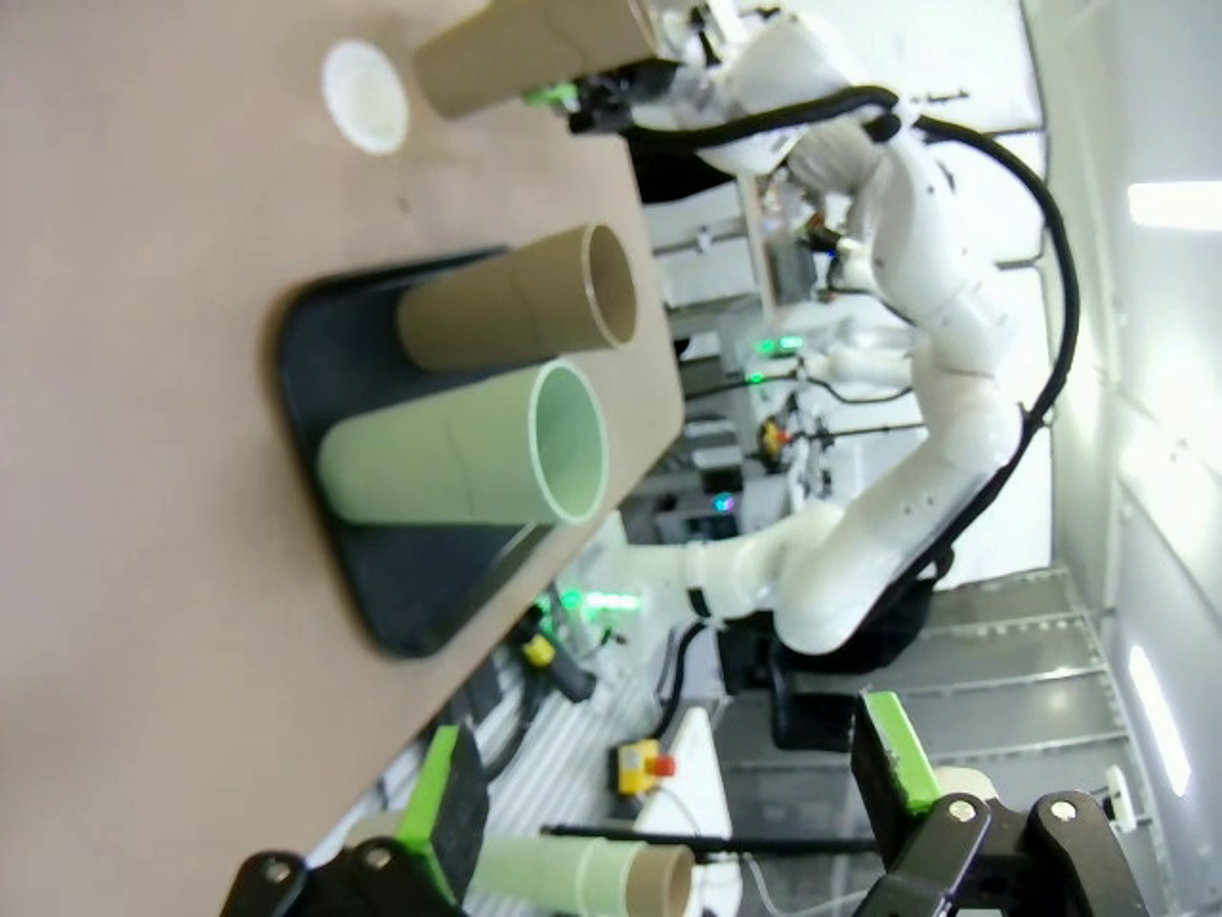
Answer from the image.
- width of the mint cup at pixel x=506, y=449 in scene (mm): 73
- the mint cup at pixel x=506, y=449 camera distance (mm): 329
